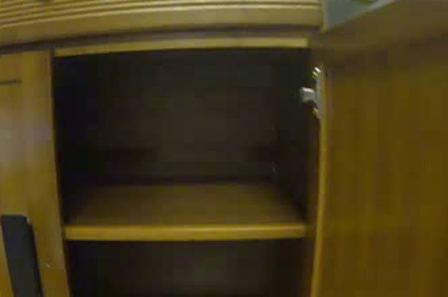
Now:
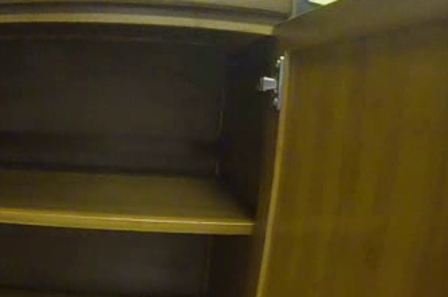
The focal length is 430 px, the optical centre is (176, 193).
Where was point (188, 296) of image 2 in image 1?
[254, 296]
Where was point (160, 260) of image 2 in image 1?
[227, 263]
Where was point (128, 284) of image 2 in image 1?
[197, 288]
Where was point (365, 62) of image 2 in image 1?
[386, 75]
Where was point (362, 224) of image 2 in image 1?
[394, 226]
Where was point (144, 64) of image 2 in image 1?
[195, 77]
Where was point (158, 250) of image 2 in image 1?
[225, 254]
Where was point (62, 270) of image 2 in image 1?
[134, 278]
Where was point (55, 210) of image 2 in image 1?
[122, 224]
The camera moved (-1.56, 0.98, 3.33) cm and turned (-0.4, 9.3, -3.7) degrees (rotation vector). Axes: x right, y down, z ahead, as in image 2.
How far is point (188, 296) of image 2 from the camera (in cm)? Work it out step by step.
Match in image 1: (254, 296)
Lens distortion: too large to triangulate
Depth by eye ≈ 86.0 cm
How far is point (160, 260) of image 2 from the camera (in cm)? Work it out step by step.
Match in image 1: (227, 263)
Lens distortion: too large to triangulate
Depth by eye ≈ 83.5 cm
